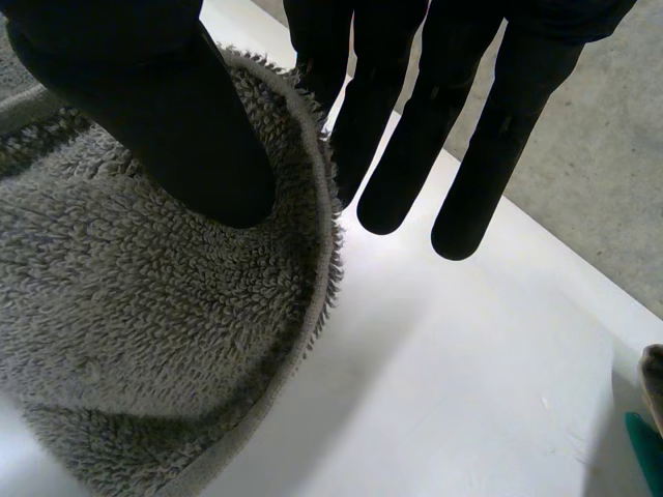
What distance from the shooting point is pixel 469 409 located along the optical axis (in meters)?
0.243

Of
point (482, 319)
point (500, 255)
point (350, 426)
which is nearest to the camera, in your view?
point (350, 426)

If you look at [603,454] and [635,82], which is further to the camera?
[635,82]

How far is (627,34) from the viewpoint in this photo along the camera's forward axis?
0.463 m

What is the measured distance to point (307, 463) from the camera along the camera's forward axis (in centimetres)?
18.8

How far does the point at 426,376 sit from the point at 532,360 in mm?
101

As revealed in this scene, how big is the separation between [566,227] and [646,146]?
0.428ft

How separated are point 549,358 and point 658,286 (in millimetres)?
328

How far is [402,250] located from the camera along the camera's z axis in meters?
0.354

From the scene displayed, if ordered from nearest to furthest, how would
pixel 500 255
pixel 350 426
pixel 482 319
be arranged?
pixel 350 426
pixel 482 319
pixel 500 255

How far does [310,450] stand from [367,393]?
49 mm

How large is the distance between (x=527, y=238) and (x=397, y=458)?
0.395 m

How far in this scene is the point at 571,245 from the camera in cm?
55.6

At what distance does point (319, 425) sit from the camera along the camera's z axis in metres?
0.205

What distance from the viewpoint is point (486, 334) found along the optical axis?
0.306m

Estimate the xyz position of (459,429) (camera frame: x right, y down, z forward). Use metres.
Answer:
(0.074, 0.104, 0.229)

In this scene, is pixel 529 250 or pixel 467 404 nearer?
pixel 467 404

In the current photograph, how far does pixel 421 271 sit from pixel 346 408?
155 millimetres

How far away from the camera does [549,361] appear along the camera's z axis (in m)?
0.304

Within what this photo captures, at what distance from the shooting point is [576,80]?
0.501 meters

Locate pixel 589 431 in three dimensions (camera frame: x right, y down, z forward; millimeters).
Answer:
(172, 123, 266)

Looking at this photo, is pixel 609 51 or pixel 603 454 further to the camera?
pixel 609 51

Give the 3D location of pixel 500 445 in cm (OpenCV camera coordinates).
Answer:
(9.6, 11.2, 22.6)
